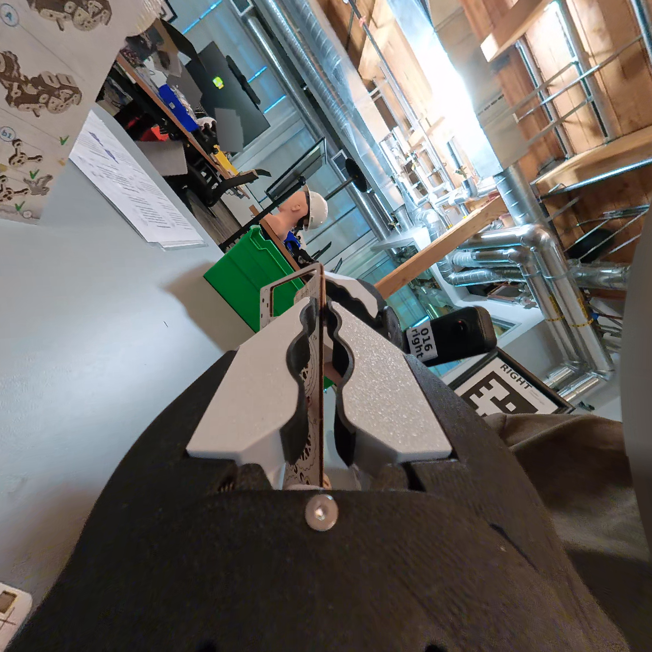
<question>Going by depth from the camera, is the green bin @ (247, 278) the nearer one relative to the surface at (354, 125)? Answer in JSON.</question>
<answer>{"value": true}</answer>
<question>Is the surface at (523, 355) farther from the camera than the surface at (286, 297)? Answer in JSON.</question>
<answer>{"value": true}</answer>
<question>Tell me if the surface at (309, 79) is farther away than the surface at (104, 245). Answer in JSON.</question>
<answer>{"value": true}</answer>
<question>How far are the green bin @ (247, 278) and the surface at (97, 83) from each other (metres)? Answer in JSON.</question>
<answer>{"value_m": 0.25}</answer>
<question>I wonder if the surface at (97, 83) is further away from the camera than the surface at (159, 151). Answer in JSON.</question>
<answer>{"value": false}</answer>
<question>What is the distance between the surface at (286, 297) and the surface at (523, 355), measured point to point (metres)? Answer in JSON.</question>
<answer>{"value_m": 3.37}</answer>
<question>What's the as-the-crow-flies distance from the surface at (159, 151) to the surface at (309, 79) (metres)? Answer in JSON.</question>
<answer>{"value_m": 3.49}</answer>
